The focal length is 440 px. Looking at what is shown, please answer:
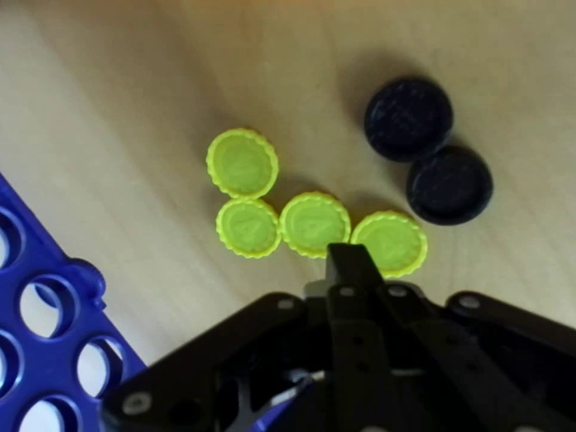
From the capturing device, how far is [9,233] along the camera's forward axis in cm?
17.3

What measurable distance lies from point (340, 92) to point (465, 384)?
0.381 ft

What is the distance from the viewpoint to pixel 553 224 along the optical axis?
0.571 ft

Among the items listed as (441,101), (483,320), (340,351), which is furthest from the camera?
(441,101)

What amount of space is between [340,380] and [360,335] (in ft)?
0.058

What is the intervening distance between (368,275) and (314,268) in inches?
2.83

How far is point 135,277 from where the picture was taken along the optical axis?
24.6cm

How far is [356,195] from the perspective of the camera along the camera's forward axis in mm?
188

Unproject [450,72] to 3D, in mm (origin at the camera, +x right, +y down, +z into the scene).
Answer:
(57, -50, 156)

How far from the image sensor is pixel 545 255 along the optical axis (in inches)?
7.12

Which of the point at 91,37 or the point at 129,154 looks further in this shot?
the point at 129,154

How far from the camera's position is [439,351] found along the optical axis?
0.095 metres

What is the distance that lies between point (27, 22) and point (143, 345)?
0.618 feet

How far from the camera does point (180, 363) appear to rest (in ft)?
0.313

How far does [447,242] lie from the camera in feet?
0.619

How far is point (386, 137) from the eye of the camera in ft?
0.551

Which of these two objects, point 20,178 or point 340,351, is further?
point 20,178

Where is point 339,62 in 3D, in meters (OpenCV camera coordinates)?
(0.019, -0.057, 0.164)

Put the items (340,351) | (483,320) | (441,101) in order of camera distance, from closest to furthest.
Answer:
(340,351), (483,320), (441,101)

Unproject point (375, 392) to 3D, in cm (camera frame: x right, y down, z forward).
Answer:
(1.6, 3.2, 8.0)

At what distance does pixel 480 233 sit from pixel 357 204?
51 mm

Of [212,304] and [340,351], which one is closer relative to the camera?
[340,351]

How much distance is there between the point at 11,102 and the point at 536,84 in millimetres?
226
